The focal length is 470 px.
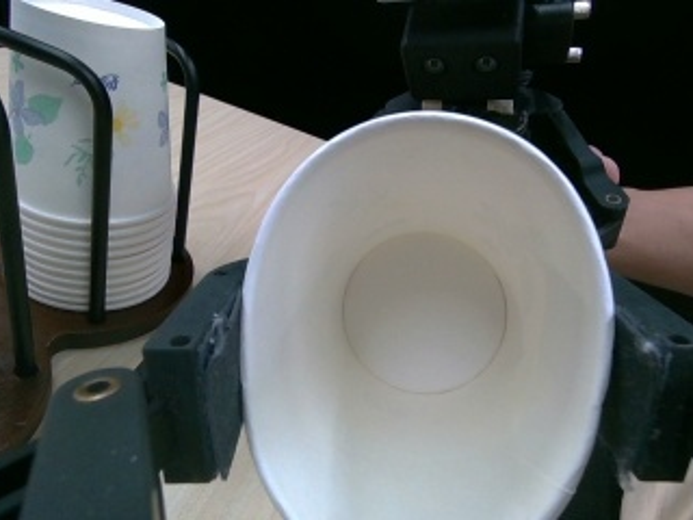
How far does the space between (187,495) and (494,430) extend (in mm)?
142

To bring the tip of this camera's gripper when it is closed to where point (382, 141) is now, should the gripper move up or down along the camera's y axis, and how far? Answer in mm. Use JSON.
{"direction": "up", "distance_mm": 28}

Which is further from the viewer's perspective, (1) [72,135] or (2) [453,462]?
(1) [72,135]

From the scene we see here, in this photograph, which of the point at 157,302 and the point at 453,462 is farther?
the point at 157,302

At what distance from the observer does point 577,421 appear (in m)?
0.077

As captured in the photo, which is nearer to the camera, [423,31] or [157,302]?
[423,31]

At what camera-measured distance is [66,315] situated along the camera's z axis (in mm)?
225

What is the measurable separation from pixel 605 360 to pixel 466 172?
0.040 metres

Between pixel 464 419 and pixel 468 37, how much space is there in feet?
0.446

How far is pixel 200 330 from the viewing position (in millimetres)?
72

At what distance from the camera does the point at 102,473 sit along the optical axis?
5.2cm

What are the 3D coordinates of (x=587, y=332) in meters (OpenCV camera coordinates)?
(0.041, 0.012, 0.079)

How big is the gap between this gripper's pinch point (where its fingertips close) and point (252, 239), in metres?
0.246

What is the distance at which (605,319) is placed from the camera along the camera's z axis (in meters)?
0.075

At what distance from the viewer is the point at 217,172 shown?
16.49 inches

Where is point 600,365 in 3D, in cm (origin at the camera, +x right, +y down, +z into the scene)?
(4.2, 1.7, 7.6)

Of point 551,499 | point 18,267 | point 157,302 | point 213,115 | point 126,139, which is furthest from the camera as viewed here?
point 213,115

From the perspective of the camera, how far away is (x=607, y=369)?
0.076 m

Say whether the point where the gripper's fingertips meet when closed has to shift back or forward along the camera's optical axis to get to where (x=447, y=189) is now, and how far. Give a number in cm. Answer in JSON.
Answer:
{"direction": "back", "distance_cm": 2.2}

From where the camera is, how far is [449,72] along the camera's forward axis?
18.2 cm

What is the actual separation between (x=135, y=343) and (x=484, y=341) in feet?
0.623

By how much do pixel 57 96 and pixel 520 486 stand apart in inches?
7.69

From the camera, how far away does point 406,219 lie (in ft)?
0.327

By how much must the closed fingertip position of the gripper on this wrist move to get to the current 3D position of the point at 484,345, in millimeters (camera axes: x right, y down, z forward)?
(18, 12, -6)

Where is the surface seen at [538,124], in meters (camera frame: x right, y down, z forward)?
(0.079, -0.056, 0.190)

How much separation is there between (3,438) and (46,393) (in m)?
0.024

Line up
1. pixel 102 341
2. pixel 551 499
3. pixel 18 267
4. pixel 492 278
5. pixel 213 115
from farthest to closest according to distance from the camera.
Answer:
pixel 213 115, pixel 102 341, pixel 18 267, pixel 492 278, pixel 551 499
